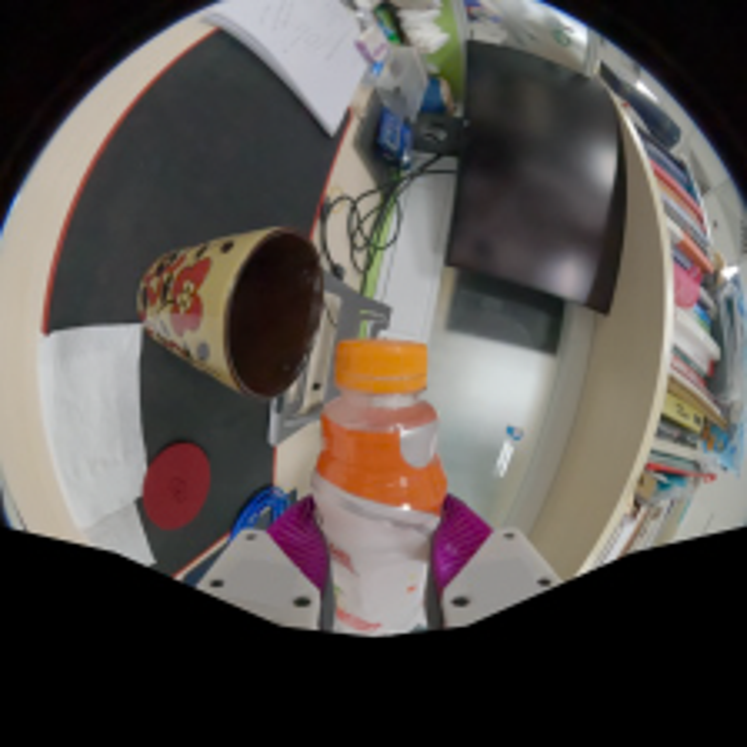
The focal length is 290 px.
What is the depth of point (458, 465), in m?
0.54
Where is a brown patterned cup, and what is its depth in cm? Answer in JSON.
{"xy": [245, 308], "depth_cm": 17.9}
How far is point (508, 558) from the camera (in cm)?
7.4
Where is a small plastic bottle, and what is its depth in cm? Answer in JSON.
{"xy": [378, 481], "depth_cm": 9.7}
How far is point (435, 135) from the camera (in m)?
0.41
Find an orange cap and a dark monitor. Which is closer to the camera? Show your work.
Orange cap: at (378, 368), depth ~ 9.6 cm
Dark monitor: at (541, 181), depth ~ 34.1 cm
Depths: 9.6 < 34.1
Answer: orange cap
